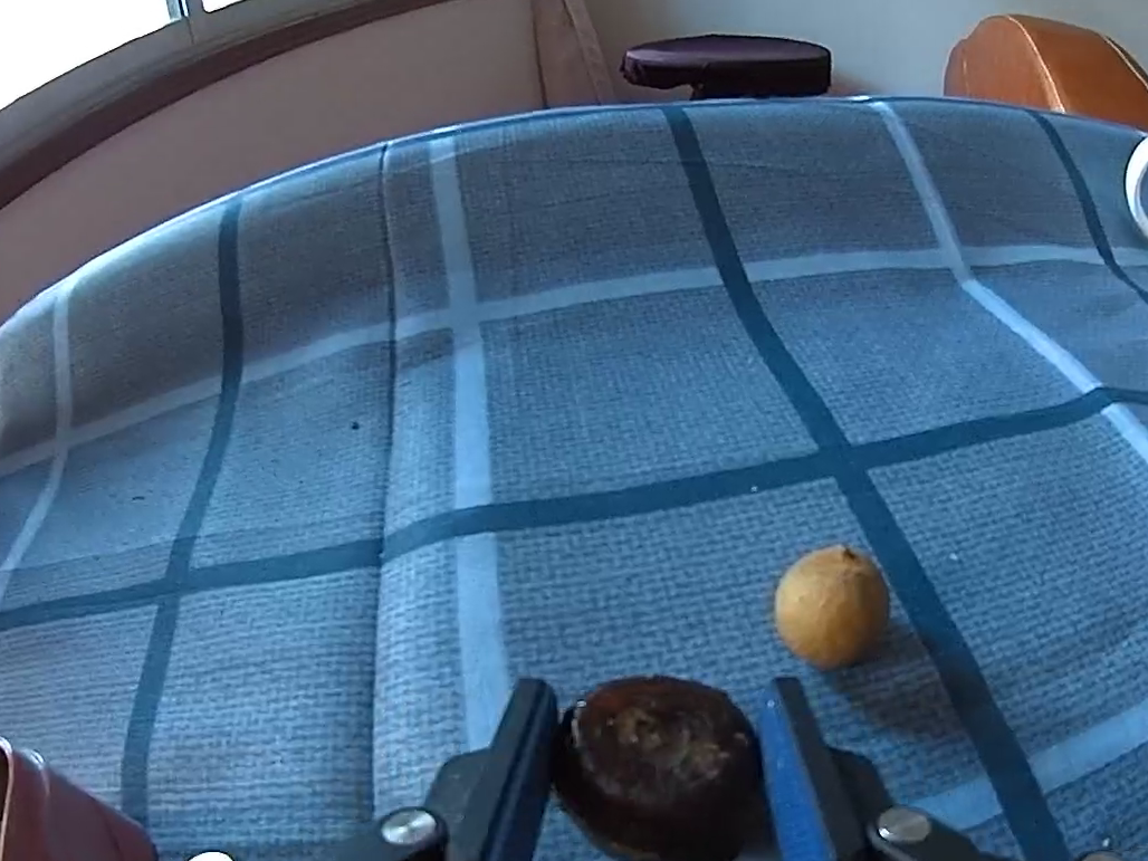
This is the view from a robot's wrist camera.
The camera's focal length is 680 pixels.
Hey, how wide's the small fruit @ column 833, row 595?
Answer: 1.0 inches.
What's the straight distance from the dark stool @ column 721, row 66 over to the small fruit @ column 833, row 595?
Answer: 73.2 inches.
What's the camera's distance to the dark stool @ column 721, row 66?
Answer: 59.7 inches.
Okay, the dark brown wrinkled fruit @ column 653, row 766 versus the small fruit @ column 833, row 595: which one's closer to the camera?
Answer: The dark brown wrinkled fruit.
